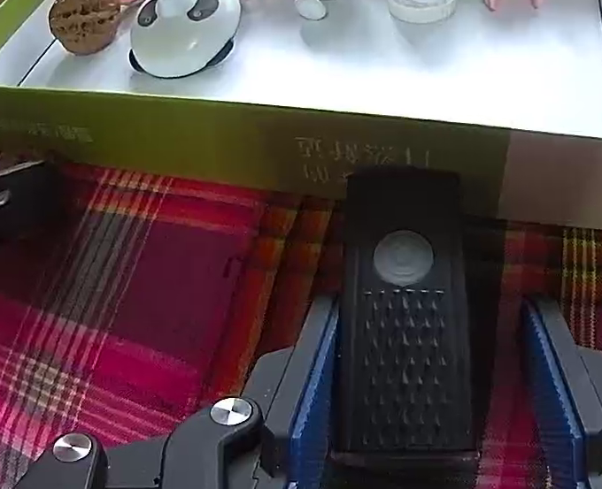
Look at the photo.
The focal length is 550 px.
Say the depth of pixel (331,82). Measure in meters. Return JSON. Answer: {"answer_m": 0.176}
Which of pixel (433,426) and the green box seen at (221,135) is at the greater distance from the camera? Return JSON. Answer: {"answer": "green box seen at (221,135)"}
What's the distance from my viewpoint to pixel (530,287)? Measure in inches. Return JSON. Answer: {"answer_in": 5.0}
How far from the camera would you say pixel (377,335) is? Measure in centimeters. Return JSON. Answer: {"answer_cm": 10.9}
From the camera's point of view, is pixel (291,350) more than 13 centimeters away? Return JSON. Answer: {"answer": false}
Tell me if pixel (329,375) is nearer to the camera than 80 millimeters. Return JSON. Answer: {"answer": false}
